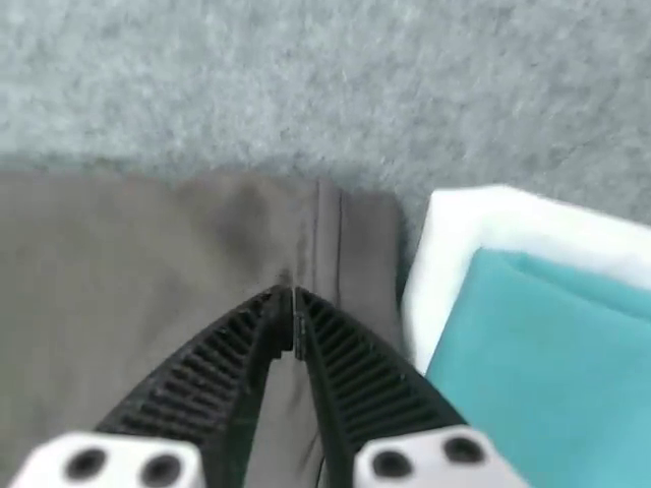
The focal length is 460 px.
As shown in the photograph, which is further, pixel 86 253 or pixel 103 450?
pixel 86 253

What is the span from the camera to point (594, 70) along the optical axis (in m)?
0.151

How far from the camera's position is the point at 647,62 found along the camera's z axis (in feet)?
0.494

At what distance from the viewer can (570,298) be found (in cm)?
13.7

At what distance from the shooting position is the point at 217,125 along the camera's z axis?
15.3cm

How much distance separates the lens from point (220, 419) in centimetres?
8.5

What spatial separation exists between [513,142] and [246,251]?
0.097 m

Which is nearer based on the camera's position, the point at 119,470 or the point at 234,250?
the point at 119,470

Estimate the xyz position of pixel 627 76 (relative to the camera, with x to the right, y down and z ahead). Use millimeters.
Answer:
(101, -53, 152)

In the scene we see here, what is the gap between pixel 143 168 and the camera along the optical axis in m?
0.156

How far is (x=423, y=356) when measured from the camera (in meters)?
0.154

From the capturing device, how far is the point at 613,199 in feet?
0.532

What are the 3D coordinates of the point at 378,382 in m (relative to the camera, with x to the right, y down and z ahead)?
(0.012, 0.030, 0.096)

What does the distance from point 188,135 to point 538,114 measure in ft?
0.381

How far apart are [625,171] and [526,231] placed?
0.045m

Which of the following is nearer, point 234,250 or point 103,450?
point 103,450

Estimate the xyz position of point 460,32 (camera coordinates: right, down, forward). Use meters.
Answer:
(0.044, -0.065, 0.147)

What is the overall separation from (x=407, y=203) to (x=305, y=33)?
0.065m

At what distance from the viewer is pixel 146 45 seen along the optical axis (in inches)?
5.75

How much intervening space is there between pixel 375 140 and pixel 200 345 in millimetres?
89

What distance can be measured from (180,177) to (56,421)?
0.315 ft
